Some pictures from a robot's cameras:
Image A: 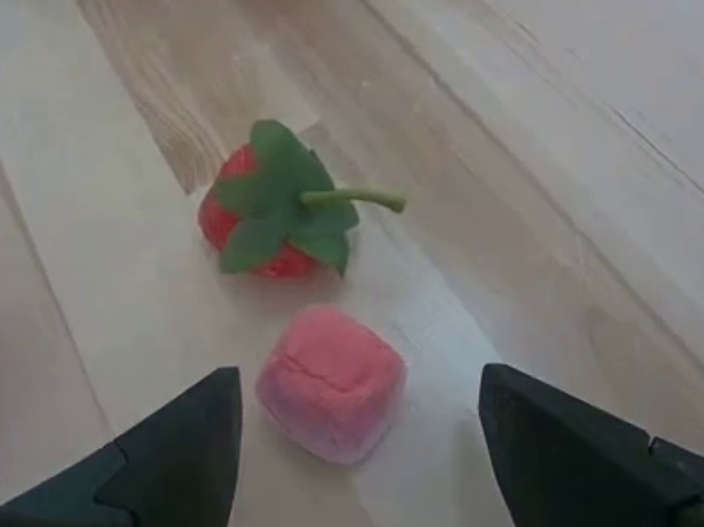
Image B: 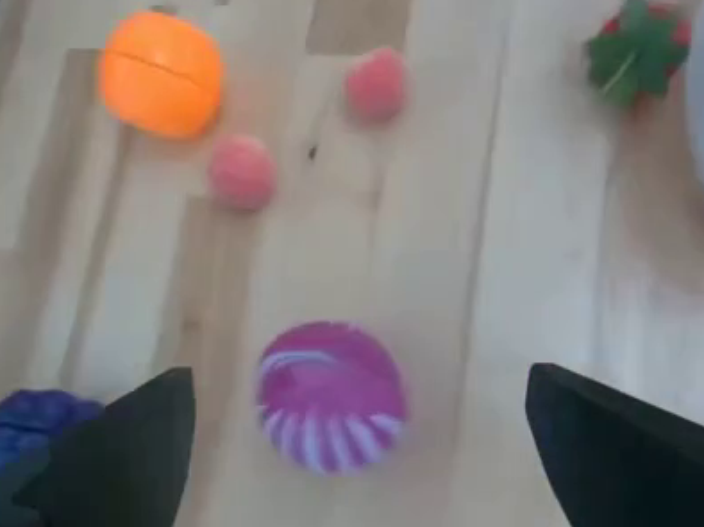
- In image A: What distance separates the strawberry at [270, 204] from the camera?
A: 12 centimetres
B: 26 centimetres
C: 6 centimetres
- A: 12 centimetres
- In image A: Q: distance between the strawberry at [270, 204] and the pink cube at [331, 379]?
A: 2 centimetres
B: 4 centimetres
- B: 4 centimetres
